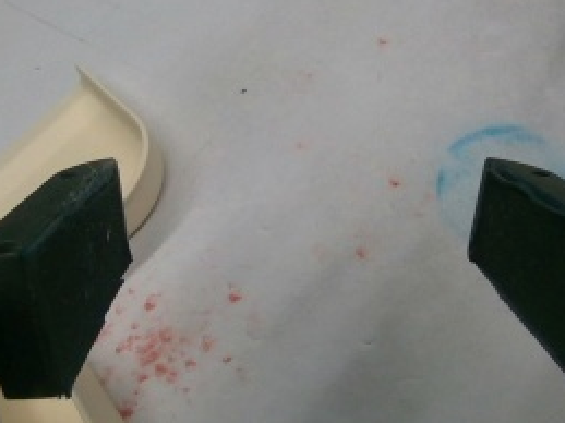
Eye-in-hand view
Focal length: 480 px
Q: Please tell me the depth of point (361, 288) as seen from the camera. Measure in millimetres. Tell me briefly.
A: I'd estimate 153mm.
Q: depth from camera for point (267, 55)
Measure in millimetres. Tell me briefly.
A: 221mm.
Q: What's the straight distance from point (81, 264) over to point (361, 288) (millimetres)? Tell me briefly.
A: Approximately 92mm.
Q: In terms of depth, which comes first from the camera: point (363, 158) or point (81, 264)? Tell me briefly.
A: It's point (81, 264).
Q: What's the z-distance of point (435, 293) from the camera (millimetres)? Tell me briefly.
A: It's roughly 146mm from the lens.
